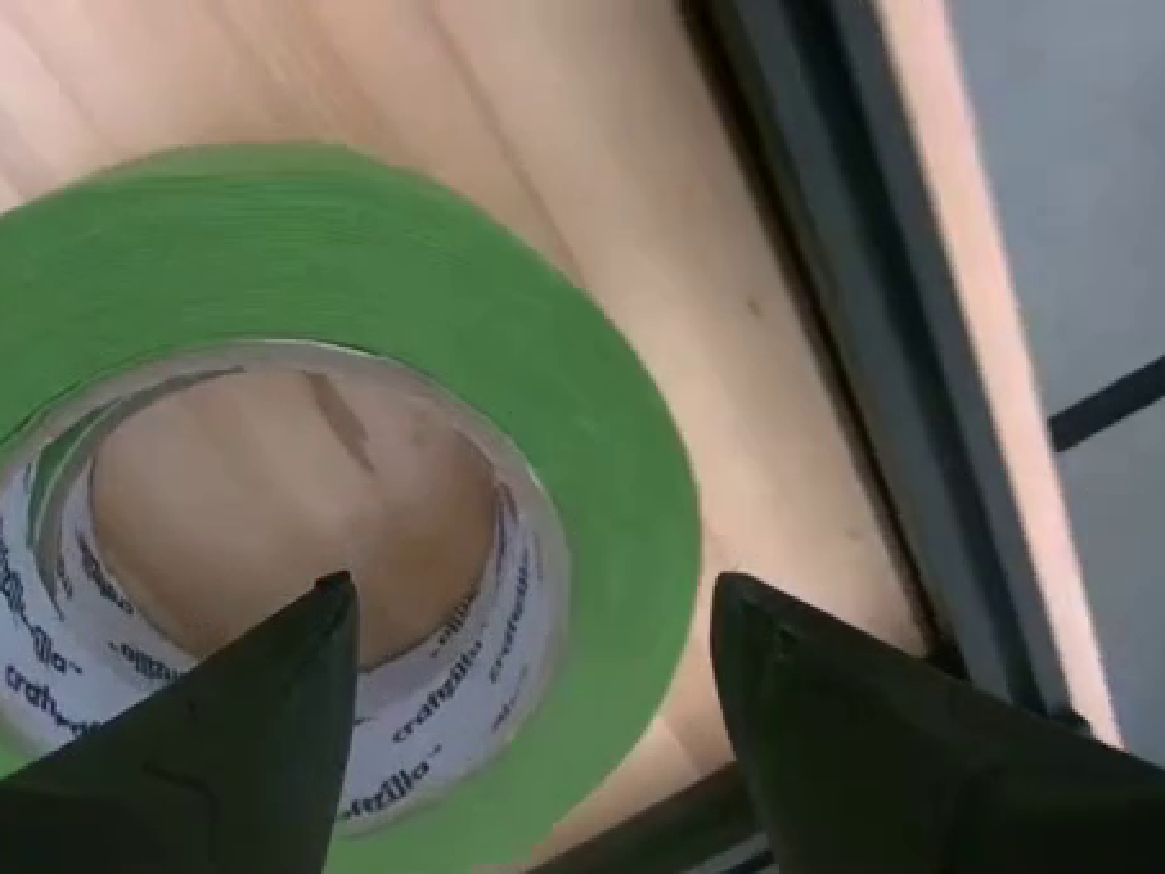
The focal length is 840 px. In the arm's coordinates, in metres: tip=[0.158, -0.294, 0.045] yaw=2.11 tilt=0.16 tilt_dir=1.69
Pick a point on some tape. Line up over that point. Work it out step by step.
Tape: pixel (217, 260)
Where the gripper would land: (527, 564)
Offset right in the image ≈ -0.037 m
Offset up in the image ≈ 0.045 m
Image right, in the arm's axes = (cos(yaw), sin(yaw)) = (cos(2.11), sin(2.11)) = (-0.513, 0.858)
Image up, in the arm's axes = (-sin(yaw), cos(yaw)) = (-0.858, -0.513)
Move = offset right × image right + offset up × image up = -0.037 × (-0.513, 0.858) + 0.045 × (-0.858, -0.513) = (-0.020, -0.055) m
Target = tip + move = (0.158, -0.294) + (-0.020, -0.055) = (0.138, -0.349) m
Length of the move = √((-0.020)² + (-0.055)²) = 0.059 m
Lined up before the move (within 0.02 m)? 0.059 ≥ 0.02, so no
